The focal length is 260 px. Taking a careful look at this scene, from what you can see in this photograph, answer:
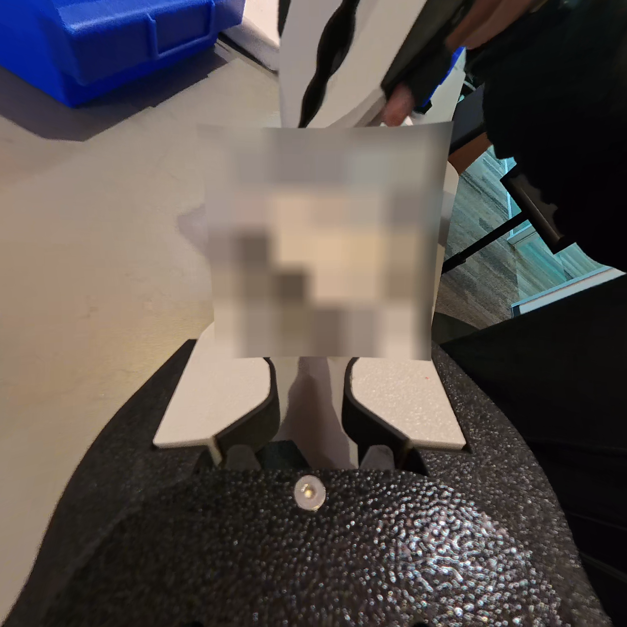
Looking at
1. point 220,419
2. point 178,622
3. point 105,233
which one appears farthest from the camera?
point 105,233

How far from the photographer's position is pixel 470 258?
2128 mm

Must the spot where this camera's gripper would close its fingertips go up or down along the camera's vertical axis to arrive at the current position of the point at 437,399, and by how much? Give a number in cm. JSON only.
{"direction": "down", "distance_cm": 3.4}

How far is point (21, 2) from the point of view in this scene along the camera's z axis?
0.12 meters

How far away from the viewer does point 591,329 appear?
198 millimetres

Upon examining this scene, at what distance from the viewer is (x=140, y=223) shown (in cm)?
15.7

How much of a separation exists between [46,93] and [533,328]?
40.6cm

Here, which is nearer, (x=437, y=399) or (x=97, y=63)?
(x=437, y=399)

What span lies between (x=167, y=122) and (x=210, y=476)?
24.6 centimetres

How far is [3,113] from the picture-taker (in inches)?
5.80

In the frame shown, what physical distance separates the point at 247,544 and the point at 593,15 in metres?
0.30

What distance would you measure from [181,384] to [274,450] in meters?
0.09

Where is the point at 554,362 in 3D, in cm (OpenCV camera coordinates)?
(18.9, 3.9, 20.6)

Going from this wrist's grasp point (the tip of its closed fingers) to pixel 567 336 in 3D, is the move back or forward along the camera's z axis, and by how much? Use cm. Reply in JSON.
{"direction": "forward", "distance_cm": 6.8}

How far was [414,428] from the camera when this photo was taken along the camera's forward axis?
0.06 meters

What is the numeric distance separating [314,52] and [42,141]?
0.525 ft

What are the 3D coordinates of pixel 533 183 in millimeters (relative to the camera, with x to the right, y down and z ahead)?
(227, -134, 271)

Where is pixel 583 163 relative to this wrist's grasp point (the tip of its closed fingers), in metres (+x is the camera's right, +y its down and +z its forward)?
(0.228, -0.115, 0.079)

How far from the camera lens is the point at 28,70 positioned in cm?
15.2

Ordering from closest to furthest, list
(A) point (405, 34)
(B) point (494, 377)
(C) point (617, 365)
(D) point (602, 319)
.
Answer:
1. (A) point (405, 34)
2. (C) point (617, 365)
3. (D) point (602, 319)
4. (B) point (494, 377)

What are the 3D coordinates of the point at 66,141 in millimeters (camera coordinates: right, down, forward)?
(-148, -103, 157)

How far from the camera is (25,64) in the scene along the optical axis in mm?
150

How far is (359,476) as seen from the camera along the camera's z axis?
2.02 inches

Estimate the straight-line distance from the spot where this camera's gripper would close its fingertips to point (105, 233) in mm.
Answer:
120

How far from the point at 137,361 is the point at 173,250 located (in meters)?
0.07

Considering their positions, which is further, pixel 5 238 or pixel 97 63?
pixel 97 63

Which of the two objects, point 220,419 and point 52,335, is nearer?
point 220,419
